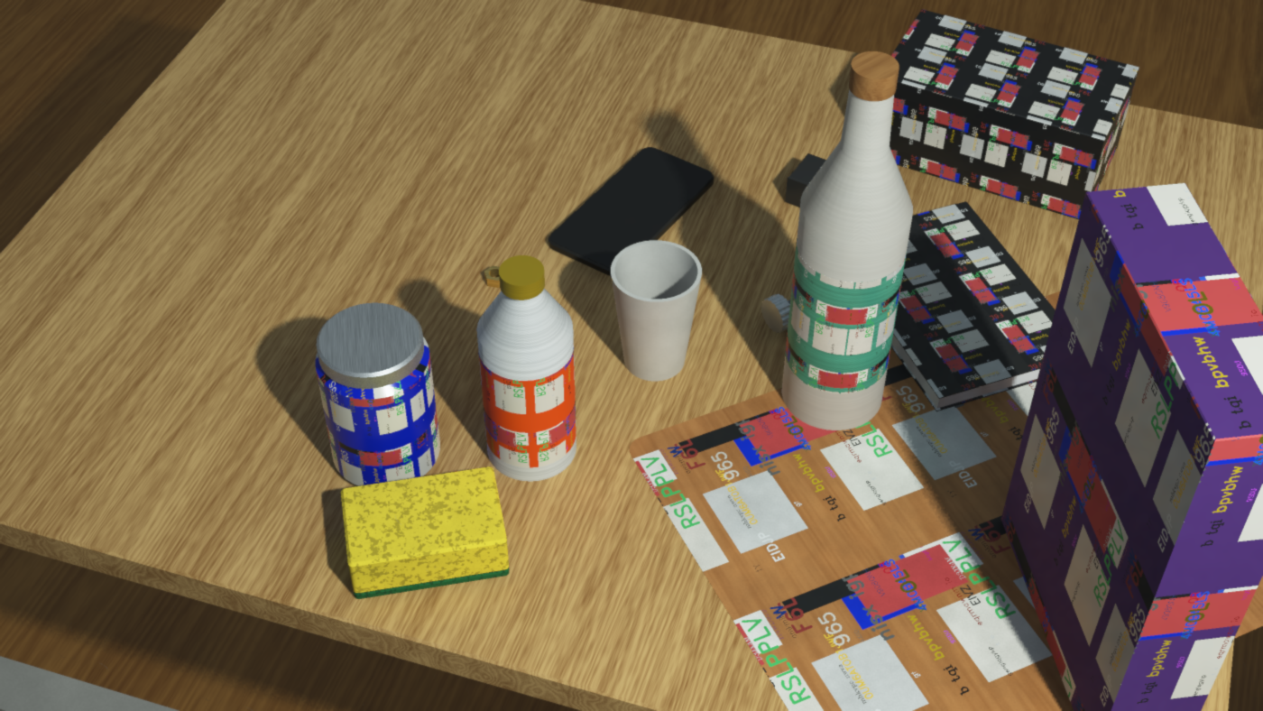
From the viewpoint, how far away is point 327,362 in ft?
3.630

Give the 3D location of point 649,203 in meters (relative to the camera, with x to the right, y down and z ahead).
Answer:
(0.016, -0.129, 1.395)

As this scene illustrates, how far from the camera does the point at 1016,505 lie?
3.708 ft

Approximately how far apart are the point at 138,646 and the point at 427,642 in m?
1.076

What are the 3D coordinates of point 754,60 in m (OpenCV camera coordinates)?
(0.116, -0.277, 1.554)

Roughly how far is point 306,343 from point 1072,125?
64.0cm

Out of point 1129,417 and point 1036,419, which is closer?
point 1129,417

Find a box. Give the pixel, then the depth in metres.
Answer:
[1007, 112], 1.357 metres

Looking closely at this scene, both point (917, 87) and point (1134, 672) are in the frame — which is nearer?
point (1134, 672)

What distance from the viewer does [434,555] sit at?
109.8 centimetres

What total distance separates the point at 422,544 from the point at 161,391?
0.927 ft

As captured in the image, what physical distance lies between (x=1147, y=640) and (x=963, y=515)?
241mm

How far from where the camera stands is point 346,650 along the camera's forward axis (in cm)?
204.1

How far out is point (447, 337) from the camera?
50.92 inches

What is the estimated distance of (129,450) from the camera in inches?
47.61

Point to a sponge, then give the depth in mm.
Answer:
[424, 532], 1108 mm

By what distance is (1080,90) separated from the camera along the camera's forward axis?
1377 millimetres

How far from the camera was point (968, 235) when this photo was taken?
1.357m
